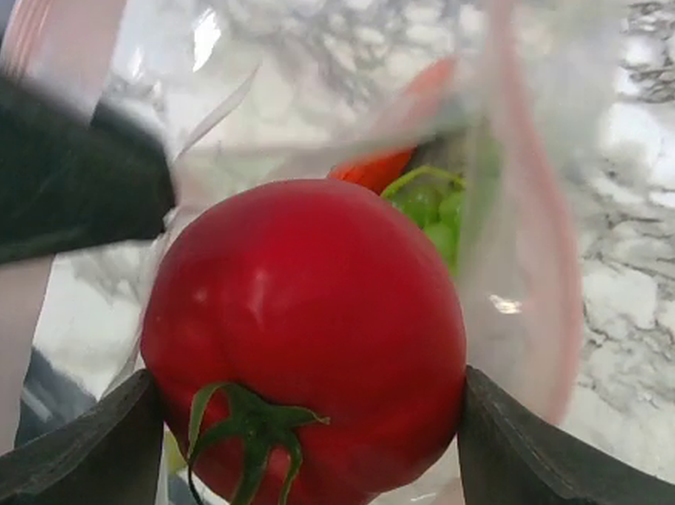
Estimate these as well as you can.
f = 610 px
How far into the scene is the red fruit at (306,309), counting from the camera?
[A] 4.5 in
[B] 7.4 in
A
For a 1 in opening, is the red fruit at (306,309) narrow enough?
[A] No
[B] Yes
A
